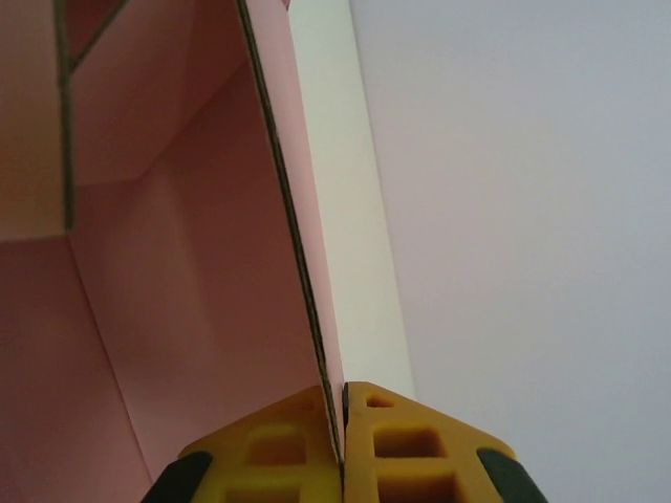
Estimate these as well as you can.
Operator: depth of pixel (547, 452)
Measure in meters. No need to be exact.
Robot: 0.52 meters
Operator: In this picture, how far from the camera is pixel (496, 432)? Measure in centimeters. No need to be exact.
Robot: 53 centimeters
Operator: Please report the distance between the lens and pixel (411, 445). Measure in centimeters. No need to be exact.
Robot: 7 centimeters
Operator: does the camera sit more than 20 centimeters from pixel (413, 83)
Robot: yes
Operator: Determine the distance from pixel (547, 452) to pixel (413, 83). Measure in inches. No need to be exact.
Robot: 19 inches
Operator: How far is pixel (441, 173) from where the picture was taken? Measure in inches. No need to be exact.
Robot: 18 inches
